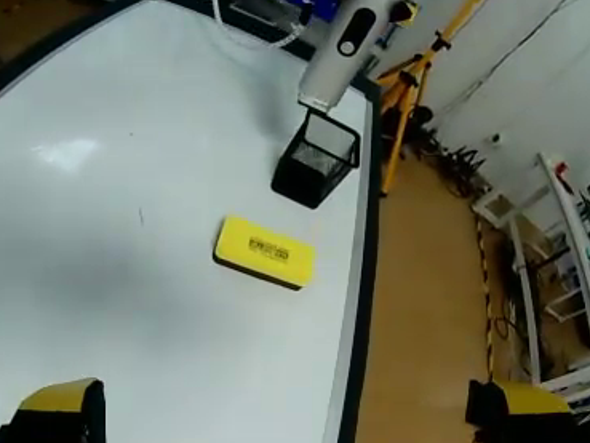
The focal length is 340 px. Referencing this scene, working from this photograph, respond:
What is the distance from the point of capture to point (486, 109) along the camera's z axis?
7.549 ft

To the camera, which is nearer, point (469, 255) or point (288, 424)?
point (288, 424)

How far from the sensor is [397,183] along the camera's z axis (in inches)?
80.51

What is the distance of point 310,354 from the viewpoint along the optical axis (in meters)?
0.343

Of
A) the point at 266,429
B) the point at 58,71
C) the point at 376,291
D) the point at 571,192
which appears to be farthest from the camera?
the point at 571,192

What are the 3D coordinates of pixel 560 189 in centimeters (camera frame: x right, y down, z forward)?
(166.2, -22.9, 163.0)

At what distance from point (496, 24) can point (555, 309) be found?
2.464 meters

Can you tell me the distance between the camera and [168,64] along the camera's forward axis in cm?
50.4

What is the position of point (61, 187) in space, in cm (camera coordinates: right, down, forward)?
(-26.1, -4.2, 31.1)

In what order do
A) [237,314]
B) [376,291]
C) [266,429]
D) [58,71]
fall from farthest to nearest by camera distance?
[376,291] > [58,71] > [237,314] > [266,429]

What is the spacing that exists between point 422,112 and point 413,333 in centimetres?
138.7

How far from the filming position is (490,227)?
7.819 feet

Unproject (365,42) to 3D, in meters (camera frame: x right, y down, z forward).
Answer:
(0.069, -0.178, 0.295)

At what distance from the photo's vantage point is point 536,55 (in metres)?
1.820

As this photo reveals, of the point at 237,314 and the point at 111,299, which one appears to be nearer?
the point at 111,299

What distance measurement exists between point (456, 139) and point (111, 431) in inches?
116.40

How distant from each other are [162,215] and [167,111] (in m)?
0.180

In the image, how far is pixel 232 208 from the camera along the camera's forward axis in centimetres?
40.2

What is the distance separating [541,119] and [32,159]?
10.301ft

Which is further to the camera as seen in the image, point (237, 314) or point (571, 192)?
point (571, 192)

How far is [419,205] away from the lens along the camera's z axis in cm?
203.4

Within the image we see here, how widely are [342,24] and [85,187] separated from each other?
322 mm

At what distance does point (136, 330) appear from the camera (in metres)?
0.277
